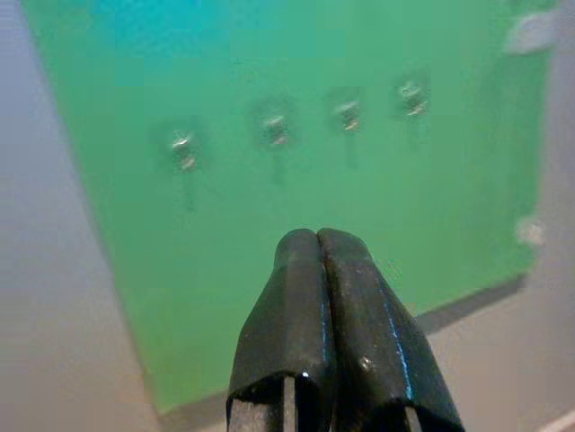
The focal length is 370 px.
The hooks seen at column 277, row 129 closer than 40 in to the lens? Answer yes or no.
yes
Please tell me the depth of the point at column 367, row 36 as seen from the camera. Use inches. Roughly is fine.
15 in
camera to the point at column 339, row 185 distance pls
Use inches. Roughly is fine.
17 in
